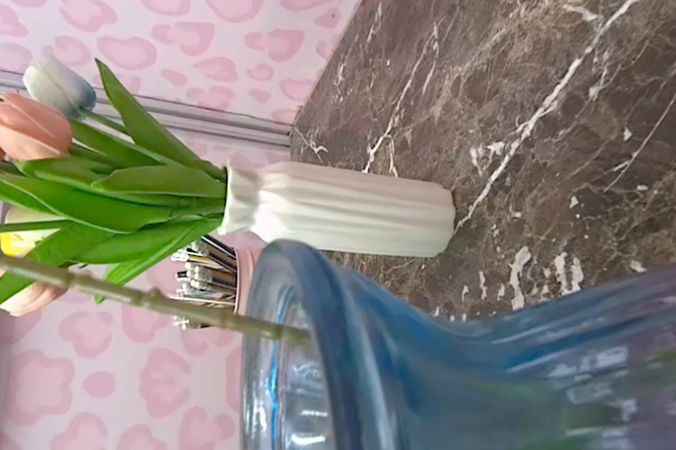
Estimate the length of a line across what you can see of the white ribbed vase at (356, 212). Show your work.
Physical size ≈ 18.0 cm
Edges: (227, 192), (454, 228)
Size in pixels = √((454 − 227)² + (228 − 192)²) = 230 px
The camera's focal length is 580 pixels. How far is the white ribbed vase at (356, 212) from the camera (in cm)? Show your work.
Distance = focal length × physical size ÷ size in pixels = 580 × 18.0 ÷ 230 = 45.4 cm
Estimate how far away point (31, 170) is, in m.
0.302
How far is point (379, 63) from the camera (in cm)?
62.8
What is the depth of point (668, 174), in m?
0.300
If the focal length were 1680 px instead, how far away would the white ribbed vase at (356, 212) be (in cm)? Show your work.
Distance = focal length × physical size ÷ size in pixels = 1680 × 18.0 ÷ 230 = 131.5 cm
